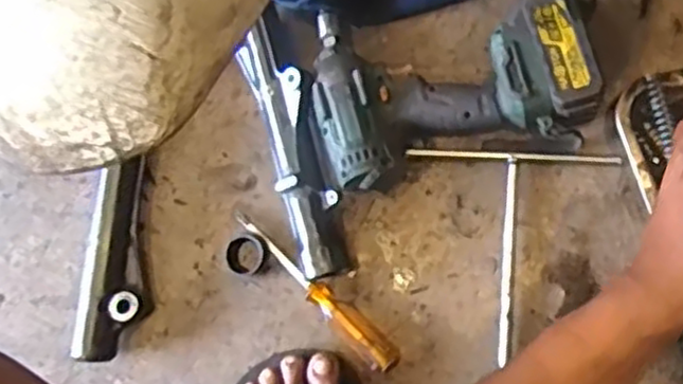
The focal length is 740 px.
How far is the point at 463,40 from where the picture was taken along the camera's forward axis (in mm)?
697

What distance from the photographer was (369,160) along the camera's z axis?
63.6 cm

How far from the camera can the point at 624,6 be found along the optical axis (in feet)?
2.185

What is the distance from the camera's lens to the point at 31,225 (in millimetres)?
760

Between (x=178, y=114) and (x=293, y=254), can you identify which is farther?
(x=293, y=254)

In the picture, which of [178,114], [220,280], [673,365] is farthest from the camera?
[220,280]

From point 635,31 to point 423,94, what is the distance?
21.8 centimetres

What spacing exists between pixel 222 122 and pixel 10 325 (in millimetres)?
261

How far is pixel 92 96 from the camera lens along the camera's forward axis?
0.161m

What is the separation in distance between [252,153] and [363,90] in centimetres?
14.0

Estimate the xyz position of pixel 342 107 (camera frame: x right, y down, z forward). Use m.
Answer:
(0.004, -0.074, 0.644)

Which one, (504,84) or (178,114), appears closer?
(178,114)

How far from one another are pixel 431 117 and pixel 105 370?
14.38 inches

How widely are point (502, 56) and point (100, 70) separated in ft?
1.624

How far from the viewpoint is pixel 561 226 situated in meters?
0.648

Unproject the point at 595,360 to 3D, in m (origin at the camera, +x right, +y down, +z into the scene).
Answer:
(0.118, 0.078, 0.332)

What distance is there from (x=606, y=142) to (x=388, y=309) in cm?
24.9

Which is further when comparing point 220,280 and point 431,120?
point 220,280

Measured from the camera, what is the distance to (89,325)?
69.6cm

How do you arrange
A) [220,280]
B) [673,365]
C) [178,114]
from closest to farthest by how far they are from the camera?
1. [178,114]
2. [673,365]
3. [220,280]

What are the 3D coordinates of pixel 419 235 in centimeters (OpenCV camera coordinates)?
(7.4, 3.9, 67.7)

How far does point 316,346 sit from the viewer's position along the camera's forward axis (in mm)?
687

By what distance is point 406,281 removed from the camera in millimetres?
673
